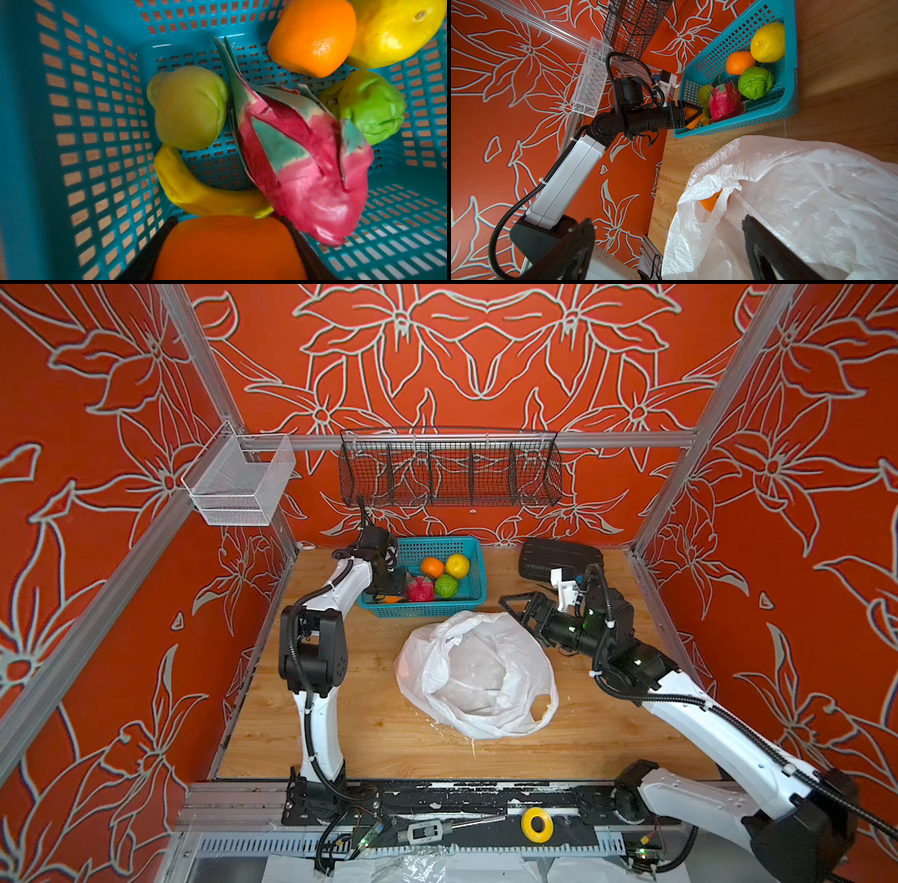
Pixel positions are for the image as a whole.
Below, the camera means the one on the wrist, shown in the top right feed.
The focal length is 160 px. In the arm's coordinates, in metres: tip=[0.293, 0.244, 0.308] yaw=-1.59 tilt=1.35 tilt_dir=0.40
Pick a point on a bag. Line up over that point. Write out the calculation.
Bag: pixel (790, 194)
Going straight down, the gripper lands at: (854, 241)
Offset right in the image ≈ -0.049 m
Offset up in the image ≈ 0.071 m
Image right, in the arm's axes = (cos(yaw), sin(yaw)) = (cos(-1.59), sin(-1.59)) = (-0.019, -1.000)
Image up, in the arm's axes = (-sin(yaw), cos(yaw)) = (1.000, -0.019)
Move = offset right × image right + offset up × image up = -0.049 × (-0.019, -1.000) + 0.071 × (1.000, -0.019) = (0.072, 0.048) m
New position = tip + move = (0.293, 0.244) + (0.072, 0.048) = (0.365, 0.292) m
Length of the move = √(0.072² + 0.048²) = 0.087 m
Lined up already (within 0.02 m)? 0.087 ≥ 0.02, so no
